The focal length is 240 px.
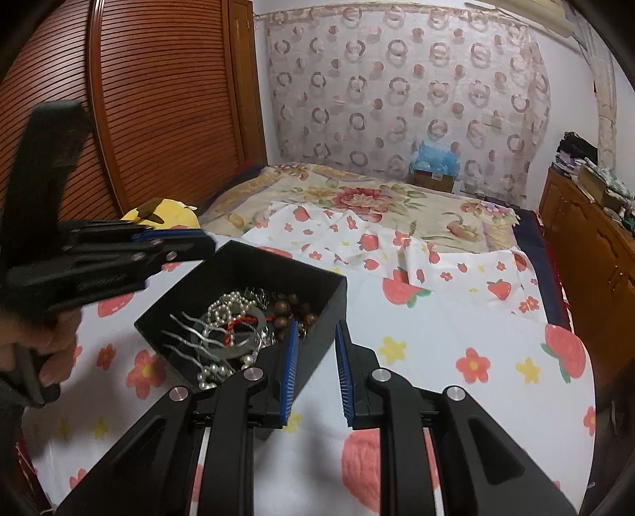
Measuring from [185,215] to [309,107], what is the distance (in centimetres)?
166.2

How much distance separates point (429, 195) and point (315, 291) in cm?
108.1

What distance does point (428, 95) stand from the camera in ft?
4.338

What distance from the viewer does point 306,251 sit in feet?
2.149

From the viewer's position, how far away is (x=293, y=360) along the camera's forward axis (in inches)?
3.66

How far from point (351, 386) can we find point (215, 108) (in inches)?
49.64

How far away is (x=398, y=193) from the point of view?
108.7cm

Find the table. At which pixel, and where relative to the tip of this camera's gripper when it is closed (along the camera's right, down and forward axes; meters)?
[457, 330], offset (0.131, 0.022, 0.068)

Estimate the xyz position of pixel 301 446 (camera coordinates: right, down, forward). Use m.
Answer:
(-0.011, 0.124, 0.137)

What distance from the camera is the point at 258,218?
92.3 centimetres

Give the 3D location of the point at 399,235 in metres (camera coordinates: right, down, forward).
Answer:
(0.268, -0.106, 0.757)

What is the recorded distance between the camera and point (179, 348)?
0.199 m

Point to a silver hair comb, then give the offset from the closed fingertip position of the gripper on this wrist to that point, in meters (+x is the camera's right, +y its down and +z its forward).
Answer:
(195, 337), offset (-0.111, 0.027, 0.066)

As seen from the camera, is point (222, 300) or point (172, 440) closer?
point (172, 440)

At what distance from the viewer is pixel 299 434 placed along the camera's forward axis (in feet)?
0.474

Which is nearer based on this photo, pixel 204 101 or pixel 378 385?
pixel 378 385

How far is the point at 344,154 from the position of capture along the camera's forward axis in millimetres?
1905

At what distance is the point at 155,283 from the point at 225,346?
0.593ft

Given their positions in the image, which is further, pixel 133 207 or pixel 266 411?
pixel 133 207

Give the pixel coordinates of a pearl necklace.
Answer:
(222,304)

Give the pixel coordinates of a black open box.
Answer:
[318,306]
